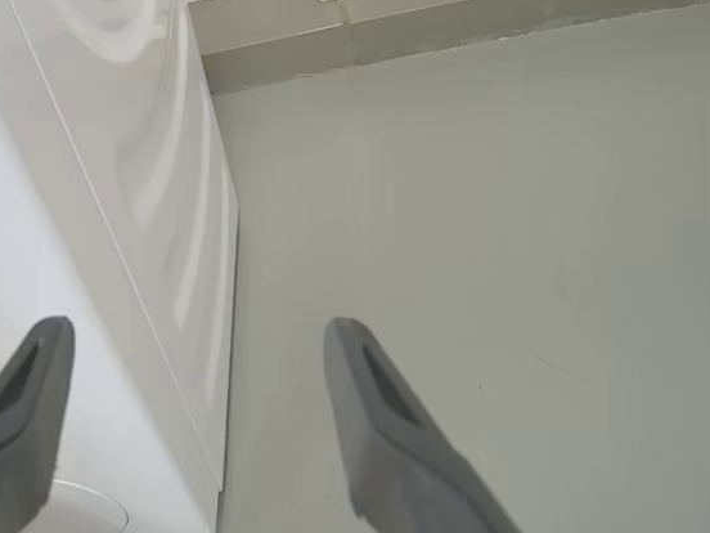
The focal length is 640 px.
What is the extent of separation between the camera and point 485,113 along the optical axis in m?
0.830

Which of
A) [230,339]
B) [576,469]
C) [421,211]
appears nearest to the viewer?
[576,469]

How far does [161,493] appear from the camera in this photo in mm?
402

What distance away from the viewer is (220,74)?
3.056ft

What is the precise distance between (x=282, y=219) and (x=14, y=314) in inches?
18.49

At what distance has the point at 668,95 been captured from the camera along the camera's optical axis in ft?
2.648

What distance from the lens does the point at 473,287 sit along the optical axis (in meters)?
0.635

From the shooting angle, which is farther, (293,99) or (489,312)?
(293,99)

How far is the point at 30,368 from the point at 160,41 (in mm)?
431

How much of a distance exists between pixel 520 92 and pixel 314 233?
334 millimetres

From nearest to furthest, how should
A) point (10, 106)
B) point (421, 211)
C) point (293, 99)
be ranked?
point (10, 106) < point (421, 211) < point (293, 99)

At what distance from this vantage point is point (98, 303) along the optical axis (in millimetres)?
283

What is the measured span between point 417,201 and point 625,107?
0.872 ft

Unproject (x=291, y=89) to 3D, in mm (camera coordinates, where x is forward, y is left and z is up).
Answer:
(942, 91, 264)

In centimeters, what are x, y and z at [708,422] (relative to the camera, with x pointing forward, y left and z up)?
(52.2, -23.9, -10.8)

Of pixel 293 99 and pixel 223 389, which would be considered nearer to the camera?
pixel 223 389

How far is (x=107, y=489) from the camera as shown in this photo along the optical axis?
395 mm

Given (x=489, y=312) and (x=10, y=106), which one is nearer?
(x=10, y=106)

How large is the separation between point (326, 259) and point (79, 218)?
1.387ft

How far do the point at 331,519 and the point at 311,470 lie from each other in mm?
41

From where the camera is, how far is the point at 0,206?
0.757 feet

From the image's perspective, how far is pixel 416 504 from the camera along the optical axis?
0.075 meters

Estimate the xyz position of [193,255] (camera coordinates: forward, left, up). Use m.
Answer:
(0.478, 0.122, 0.008)
